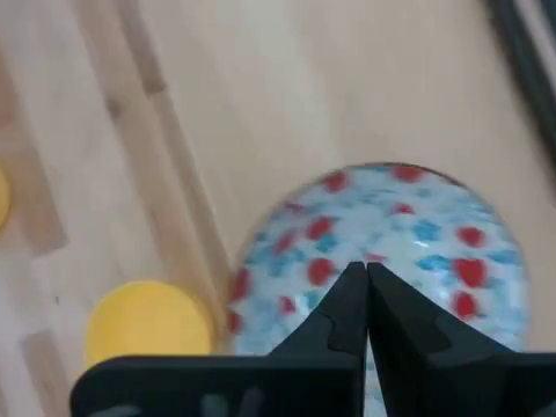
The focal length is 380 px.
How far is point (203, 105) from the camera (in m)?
0.237
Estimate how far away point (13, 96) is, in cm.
40.1
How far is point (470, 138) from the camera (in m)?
0.225
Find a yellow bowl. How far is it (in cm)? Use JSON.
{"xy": [151, 320], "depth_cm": 38.2}
